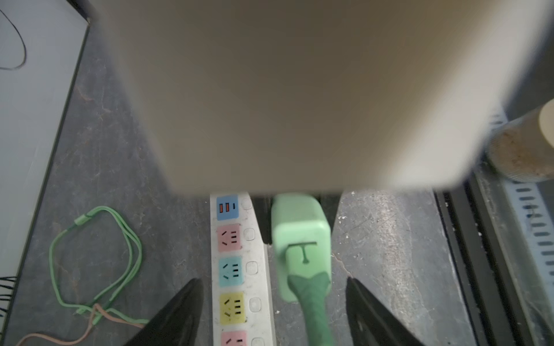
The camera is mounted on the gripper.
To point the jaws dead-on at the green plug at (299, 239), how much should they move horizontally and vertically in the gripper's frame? Right by 1cm, up by 3cm
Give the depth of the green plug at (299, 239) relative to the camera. 8cm
